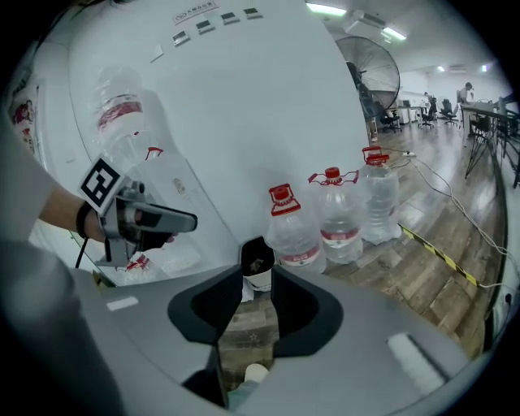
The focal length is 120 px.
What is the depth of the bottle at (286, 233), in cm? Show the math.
Real span ≈ 22.3 cm
Opposite edges: (265, 241), (316, 224)
Apparent span = √((316 − 265)² + (241 − 224)²) = 54 px
Depth = focal length × real span / apparent span = 120 × 22.3 / 54 = 49.6 cm
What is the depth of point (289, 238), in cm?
46.9
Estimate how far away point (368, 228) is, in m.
0.550
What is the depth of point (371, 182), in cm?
44.1
